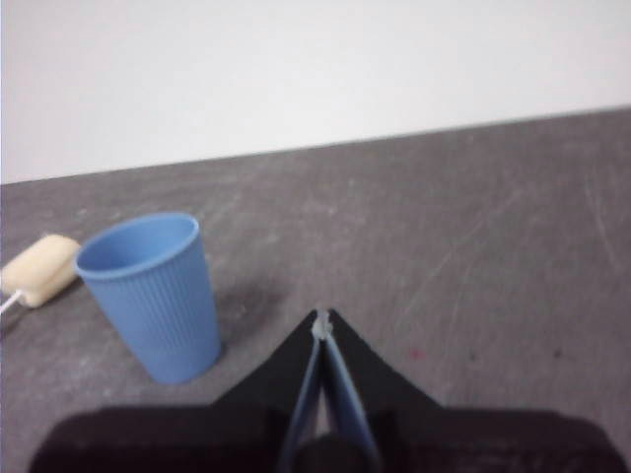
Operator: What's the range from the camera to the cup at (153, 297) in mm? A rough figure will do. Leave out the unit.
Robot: 277
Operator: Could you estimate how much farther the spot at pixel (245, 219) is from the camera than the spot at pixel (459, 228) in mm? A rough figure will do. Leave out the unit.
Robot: 111
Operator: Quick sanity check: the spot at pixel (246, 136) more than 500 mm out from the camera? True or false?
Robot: True
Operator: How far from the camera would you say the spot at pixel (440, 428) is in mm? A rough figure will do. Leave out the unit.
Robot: 55
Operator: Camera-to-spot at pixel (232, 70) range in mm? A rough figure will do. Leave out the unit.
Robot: 736
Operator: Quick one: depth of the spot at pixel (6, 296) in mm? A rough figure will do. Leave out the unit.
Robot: 489
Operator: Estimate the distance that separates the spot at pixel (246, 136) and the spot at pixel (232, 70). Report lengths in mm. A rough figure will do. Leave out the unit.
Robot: 113
